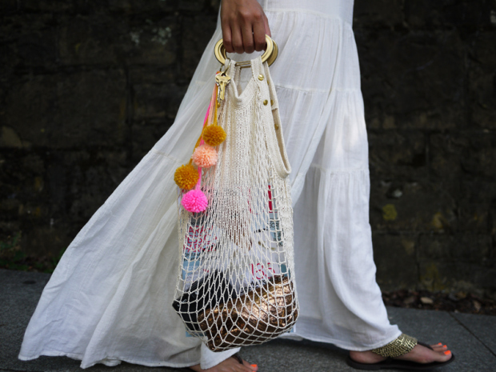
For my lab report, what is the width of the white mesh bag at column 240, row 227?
21 cm
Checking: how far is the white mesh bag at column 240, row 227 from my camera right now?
118 cm
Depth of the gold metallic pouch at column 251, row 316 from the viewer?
114 cm
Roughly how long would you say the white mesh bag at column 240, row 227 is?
54 cm
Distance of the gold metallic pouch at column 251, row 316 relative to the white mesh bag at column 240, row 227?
16 cm
